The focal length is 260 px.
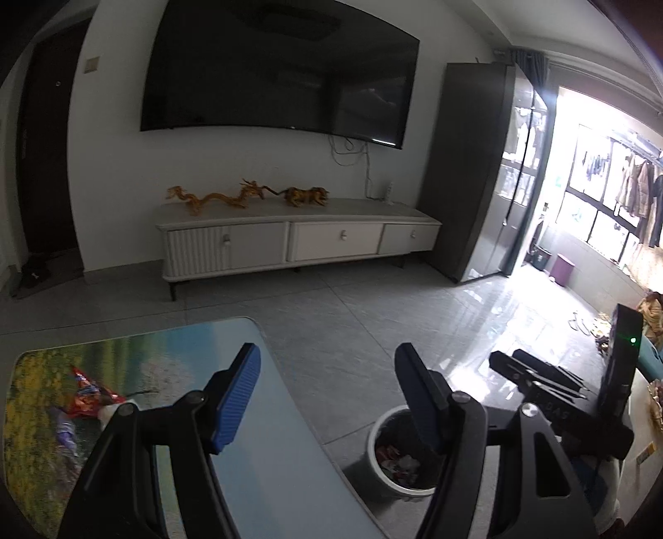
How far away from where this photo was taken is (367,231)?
4.861 ft

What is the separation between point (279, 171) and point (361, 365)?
1.088 meters

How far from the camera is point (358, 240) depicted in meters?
1.484

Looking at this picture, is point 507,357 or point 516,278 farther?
point 516,278

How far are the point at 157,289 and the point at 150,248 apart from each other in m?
0.240

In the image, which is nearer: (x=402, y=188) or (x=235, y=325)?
(x=235, y=325)

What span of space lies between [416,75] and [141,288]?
89.06 inches

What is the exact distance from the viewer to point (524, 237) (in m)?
1.939

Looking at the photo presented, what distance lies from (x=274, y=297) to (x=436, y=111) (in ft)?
6.065

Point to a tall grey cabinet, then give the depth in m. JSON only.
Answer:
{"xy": [477, 174], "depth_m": 1.442}

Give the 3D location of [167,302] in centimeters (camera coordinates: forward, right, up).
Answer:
(109.1, -80.4, -11.6)

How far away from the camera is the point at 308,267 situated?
1.625 metres

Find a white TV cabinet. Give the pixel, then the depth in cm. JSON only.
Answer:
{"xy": [298, 239], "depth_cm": 129.4}

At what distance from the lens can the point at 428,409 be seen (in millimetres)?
69

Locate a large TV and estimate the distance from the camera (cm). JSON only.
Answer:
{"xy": [277, 70], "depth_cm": 93.1}

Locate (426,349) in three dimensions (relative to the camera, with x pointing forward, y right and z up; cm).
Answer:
(113.6, 47.4, -33.8)

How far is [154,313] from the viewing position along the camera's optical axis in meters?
1.001

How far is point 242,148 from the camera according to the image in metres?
1.135

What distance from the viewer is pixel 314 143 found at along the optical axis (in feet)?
4.322

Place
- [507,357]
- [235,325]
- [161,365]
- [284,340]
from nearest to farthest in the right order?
[507,357]
[161,365]
[235,325]
[284,340]

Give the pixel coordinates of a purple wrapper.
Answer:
(64, 433)

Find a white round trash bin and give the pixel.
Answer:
(380, 464)

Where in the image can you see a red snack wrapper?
(88, 393)
